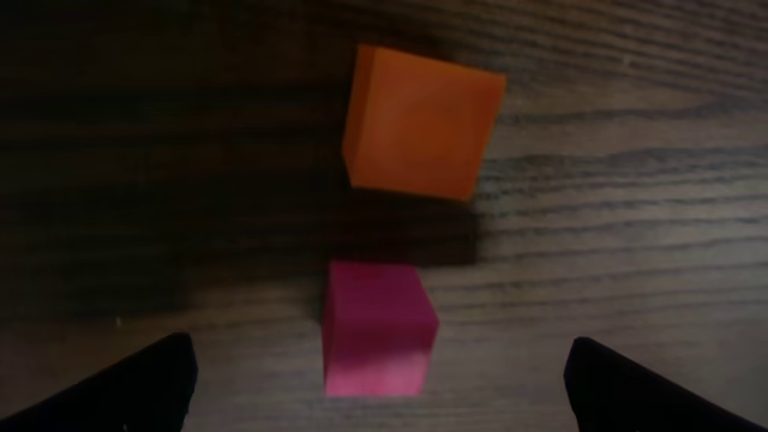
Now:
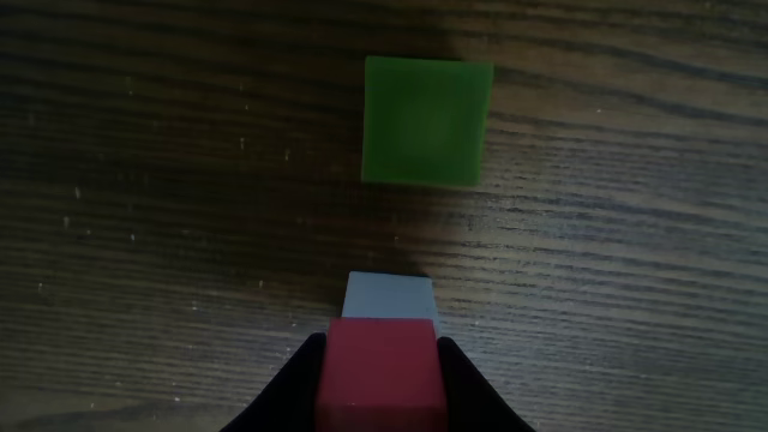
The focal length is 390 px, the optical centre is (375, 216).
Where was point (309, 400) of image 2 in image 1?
on the gripper
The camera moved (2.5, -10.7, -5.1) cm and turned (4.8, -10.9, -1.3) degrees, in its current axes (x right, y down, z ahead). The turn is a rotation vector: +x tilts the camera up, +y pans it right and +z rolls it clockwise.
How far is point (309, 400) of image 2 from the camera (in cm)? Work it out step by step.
In image 1: it moves with the camera, so can't triangulate
Estimated depth: about 7.3 cm
